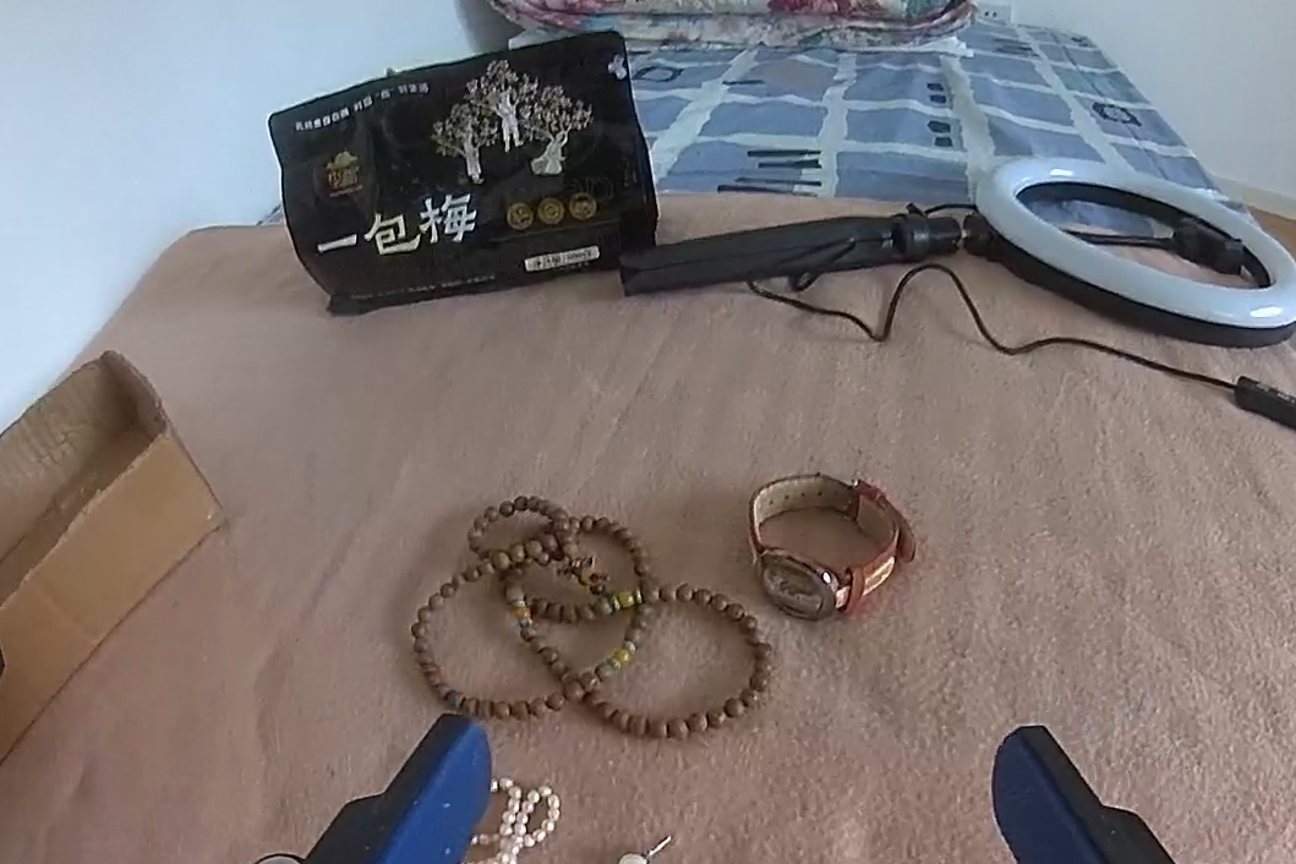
| farther from viewpoint the black snack bag vs the red-strapped watch | the black snack bag |
| the red-strapped watch est. width | 5.9 cm |
